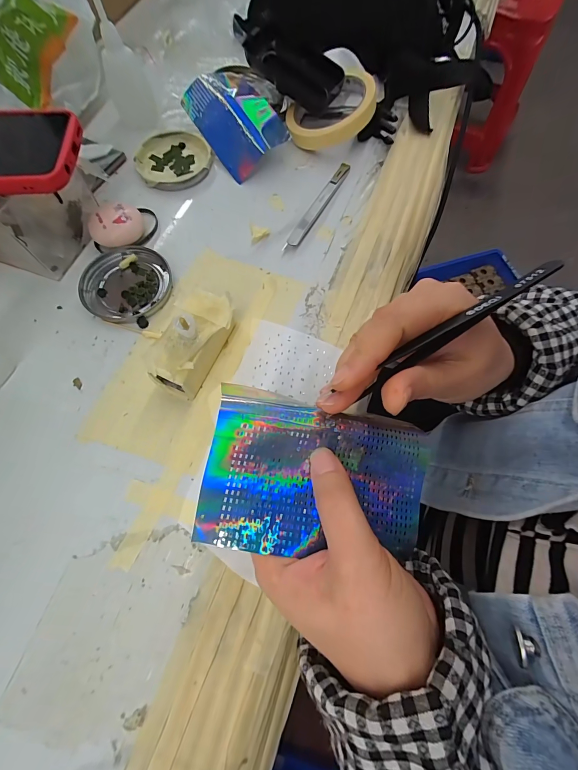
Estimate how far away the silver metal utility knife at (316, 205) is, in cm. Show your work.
Edge pixels: (347, 163), (287, 249)
Actual size across the line of sight ≈ 10.7 cm
Apparent size = √((347 - 287)² + (249 - 163)²) = 105 px
Focal length ≈ 320 px
Distance = focal length · actual size / apparent size = 320 · 10.7 / 105 = 32.6 cm
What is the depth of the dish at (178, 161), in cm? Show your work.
Edge pixels: (134, 161), (212, 161)
Actual size across the line of sight ≈ 8.5 cm
Apparent size = 212 - 134 = 78 px
Distance = focal length · actual size / apparent size = 320 · 8.5 / 78 = 34.9 cm
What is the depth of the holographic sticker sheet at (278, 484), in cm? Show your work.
Edge pixels: (206, 461), (420, 504)
Actual size across the line of sight ≈ 11.8 cm
Apparent size = √((420 - 206)² + (504 - 461)²) = 218 px
Distance = focal length · actual size / apparent size = 320 · 11.8 / 218 = 17.3 cm
